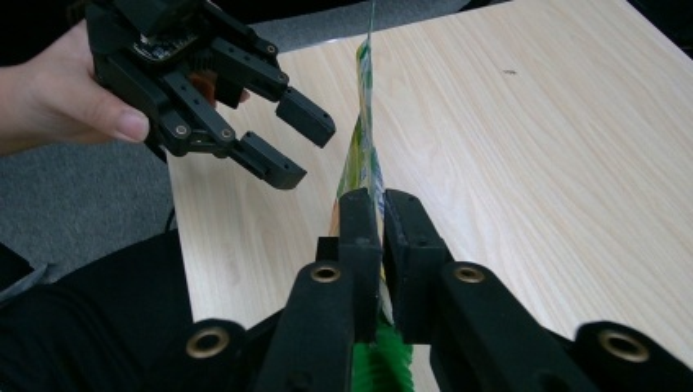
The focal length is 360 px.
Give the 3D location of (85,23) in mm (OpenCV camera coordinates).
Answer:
(-133, -88, 180)

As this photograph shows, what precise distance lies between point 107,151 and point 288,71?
93.9cm

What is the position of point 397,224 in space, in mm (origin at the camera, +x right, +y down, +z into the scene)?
(13, 7, 87)

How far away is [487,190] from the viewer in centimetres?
33.2

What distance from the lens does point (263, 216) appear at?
0.316 m

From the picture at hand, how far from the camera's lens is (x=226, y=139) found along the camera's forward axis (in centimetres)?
19.2

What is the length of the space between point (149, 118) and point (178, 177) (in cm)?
14.8

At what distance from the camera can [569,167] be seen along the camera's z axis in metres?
0.345

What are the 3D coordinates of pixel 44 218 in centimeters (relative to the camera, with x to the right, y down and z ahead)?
(-83.2, 6.2, 97.4)

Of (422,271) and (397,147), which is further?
(397,147)

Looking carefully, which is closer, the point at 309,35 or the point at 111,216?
the point at 111,216

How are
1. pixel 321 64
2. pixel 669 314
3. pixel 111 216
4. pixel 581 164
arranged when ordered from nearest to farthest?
pixel 669 314, pixel 581 164, pixel 321 64, pixel 111 216

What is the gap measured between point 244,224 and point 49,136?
0.484 feet

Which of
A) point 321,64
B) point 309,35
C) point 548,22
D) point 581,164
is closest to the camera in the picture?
point 581,164

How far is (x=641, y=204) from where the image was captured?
0.329 meters

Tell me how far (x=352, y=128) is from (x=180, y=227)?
0.614ft

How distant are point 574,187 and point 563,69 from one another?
0.515ft

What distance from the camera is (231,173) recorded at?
33.4 centimetres

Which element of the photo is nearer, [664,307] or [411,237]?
[411,237]

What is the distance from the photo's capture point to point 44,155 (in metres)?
1.054

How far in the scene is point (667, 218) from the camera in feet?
1.060

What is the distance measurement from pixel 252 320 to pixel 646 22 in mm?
577

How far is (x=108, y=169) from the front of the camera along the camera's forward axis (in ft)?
3.412
